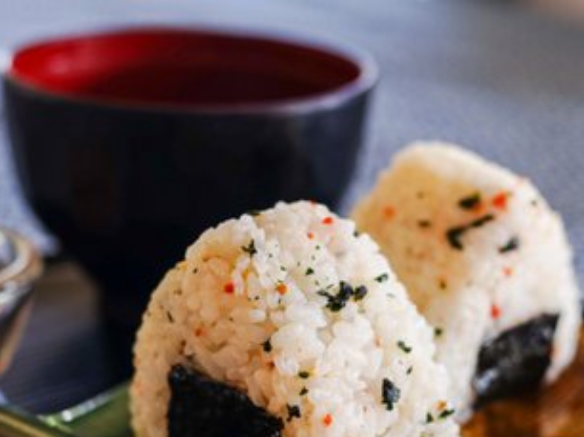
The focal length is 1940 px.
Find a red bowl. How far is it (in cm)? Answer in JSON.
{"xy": [174, 138], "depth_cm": 54.5}
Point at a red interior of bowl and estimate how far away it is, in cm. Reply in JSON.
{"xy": [182, 67], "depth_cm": 63.1}
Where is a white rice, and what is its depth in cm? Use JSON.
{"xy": [302, 344], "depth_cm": 45.2}
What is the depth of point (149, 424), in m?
0.481
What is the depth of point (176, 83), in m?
0.633
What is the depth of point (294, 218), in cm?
46.7
